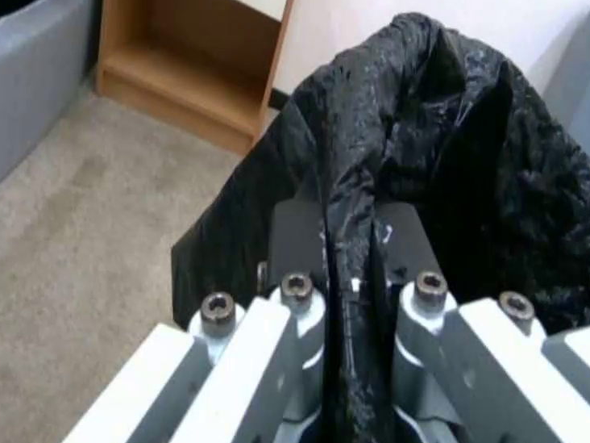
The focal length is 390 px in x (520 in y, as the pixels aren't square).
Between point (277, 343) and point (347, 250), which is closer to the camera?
point (277, 343)

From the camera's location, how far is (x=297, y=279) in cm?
9.1

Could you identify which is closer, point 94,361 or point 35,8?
point 94,361

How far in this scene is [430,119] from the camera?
16.7cm

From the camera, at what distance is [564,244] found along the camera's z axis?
0.678 ft

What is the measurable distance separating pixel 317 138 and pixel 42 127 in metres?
0.788

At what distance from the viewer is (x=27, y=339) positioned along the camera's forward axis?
51.1 centimetres

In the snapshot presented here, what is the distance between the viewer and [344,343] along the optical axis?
0.308 ft

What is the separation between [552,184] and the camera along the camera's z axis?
20.1 cm

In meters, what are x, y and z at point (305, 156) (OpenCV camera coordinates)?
(0.003, -0.016, 0.130)

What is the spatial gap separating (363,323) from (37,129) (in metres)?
0.813

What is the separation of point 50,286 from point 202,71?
2.062 feet

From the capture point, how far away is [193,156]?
35.47 inches

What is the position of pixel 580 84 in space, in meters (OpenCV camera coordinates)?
(0.795, -0.286, 1.056)

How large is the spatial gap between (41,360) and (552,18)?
53.52 inches

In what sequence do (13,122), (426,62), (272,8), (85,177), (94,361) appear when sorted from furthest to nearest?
(272,8), (85,177), (13,122), (94,361), (426,62)

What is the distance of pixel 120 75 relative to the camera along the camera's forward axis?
2.984ft

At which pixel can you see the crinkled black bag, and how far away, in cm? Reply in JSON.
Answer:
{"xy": [432, 149], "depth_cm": 17.2}
